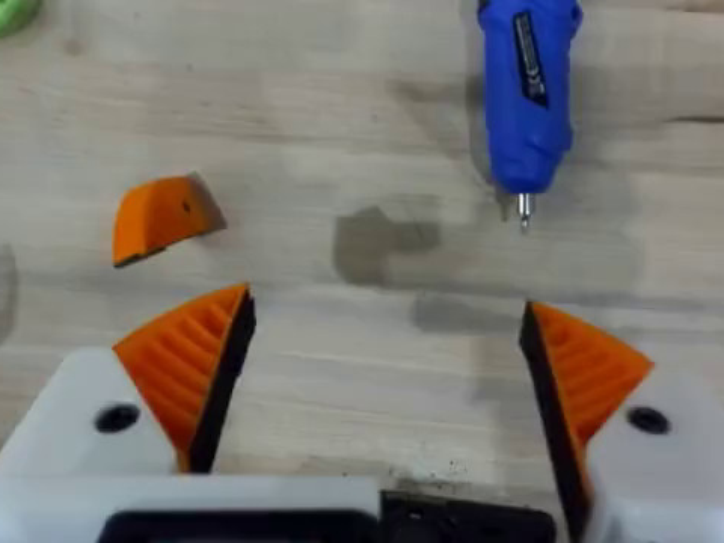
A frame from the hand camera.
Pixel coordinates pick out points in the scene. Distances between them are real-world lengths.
range the spot at (537, 509) to the spot at (260, 175) ... 0.310 meters
line length the spot at (436, 49) to the spot at (171, 261) ... 0.228 meters
the spot at (260, 175) z-depth ... 0.368 meters
camera depth of the spot at (171, 261) ... 0.390 meters
more distant of the spot at (537, 509) / the spot at (334, 67) ... the spot at (537, 509)
camera-nearest of the spot at (190, 293) and the spot at (436, 49) ... the spot at (436, 49)
